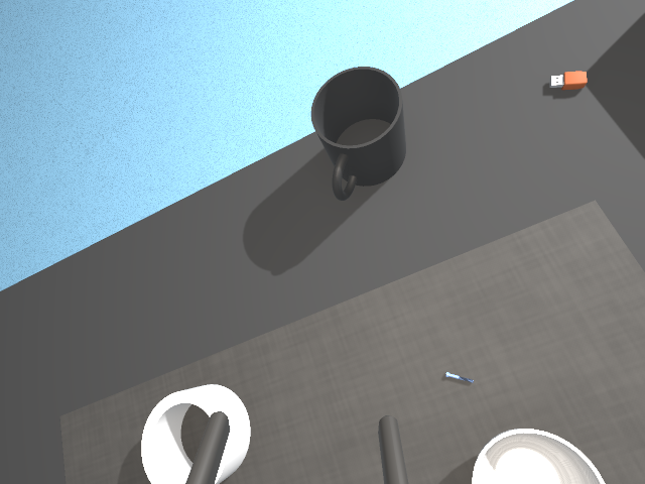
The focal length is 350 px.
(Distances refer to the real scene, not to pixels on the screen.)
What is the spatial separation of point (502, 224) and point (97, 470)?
0.55 meters

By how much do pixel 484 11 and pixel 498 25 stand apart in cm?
7.9

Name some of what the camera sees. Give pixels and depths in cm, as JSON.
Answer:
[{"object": "bolt", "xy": [459, 377], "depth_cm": 34.3}, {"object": "mug", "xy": [361, 120], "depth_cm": 44.0}, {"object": "plug", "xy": [569, 81], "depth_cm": 37.8}]

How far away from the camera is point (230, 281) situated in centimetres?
43.8

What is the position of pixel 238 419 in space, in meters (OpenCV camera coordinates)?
(-0.088, 0.187, 0.371)

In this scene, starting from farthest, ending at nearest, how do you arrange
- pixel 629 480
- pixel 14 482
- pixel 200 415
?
pixel 14 482, pixel 200 415, pixel 629 480

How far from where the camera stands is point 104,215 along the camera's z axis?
145.4cm

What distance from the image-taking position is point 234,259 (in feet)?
1.46

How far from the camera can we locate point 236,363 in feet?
1.35

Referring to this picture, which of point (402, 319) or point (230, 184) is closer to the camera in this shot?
point (402, 319)

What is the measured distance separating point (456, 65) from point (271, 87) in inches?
43.19

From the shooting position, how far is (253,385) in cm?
39.8

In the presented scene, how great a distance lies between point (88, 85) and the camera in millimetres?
1678

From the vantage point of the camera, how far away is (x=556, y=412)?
0.32 m

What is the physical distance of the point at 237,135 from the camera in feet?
4.51

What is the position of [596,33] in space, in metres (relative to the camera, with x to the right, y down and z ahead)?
(0.305, -0.232, 0.393)

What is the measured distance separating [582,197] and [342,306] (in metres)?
0.27

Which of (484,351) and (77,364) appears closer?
(484,351)
